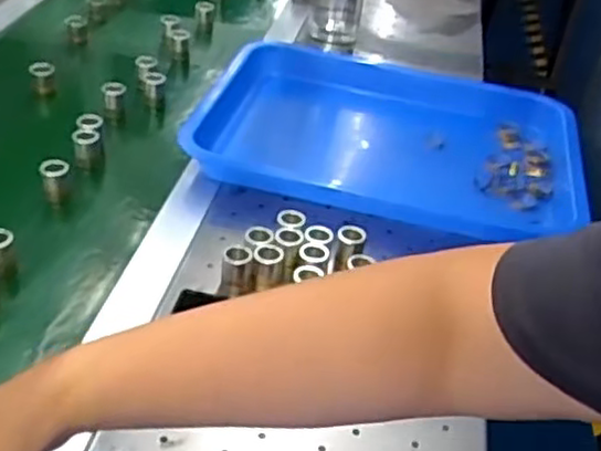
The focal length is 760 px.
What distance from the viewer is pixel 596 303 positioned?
0.308 m

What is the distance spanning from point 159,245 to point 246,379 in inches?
10.19

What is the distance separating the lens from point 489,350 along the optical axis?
383 mm

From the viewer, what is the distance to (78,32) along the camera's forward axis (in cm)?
93.8

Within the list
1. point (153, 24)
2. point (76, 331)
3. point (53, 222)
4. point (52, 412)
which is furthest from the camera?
point (153, 24)

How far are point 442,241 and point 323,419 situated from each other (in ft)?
1.032

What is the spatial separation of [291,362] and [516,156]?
1.606 ft

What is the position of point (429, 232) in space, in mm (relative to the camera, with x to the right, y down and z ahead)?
(115, 8, 677)

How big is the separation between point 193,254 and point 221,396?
238 millimetres

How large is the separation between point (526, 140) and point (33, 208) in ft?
1.681

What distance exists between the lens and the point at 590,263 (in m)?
0.317

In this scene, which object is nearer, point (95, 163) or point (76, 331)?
point (76, 331)

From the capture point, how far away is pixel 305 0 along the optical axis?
44.93 inches

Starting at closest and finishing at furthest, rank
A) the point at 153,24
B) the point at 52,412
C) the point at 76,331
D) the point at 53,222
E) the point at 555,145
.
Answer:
the point at 52,412 → the point at 76,331 → the point at 53,222 → the point at 555,145 → the point at 153,24

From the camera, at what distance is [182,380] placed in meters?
0.387

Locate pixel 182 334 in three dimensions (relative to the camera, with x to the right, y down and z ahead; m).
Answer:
(-0.060, 0.057, 0.385)

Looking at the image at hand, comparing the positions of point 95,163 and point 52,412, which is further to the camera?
point 95,163

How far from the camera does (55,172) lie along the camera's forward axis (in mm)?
653

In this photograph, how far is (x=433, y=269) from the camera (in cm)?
39.1

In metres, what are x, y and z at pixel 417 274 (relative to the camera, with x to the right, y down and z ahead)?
(0.060, 0.026, 0.391)

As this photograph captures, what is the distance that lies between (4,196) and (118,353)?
0.393 metres

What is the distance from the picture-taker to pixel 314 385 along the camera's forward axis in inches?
15.56
